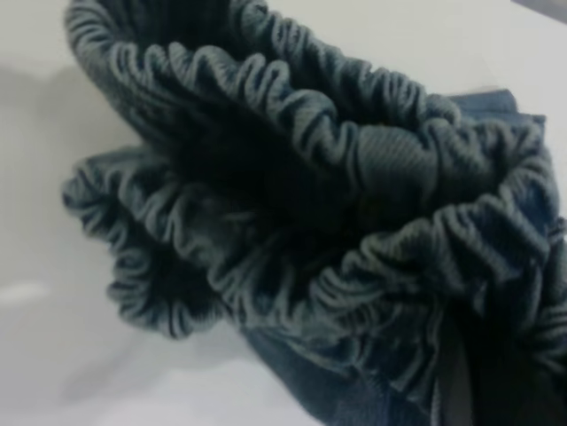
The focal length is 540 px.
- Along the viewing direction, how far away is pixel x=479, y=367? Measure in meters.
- Roughly 0.098 meters from the viewpoint.
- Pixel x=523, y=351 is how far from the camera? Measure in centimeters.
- 10.4 centimeters or so.
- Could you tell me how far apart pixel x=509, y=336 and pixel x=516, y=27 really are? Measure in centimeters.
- It's about 40.7 centimeters.
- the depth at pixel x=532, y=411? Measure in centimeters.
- Close to 8.5 centimeters.
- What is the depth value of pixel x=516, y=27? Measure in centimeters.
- Maybe 44.5 centimeters.
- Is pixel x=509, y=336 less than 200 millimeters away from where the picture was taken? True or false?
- True.
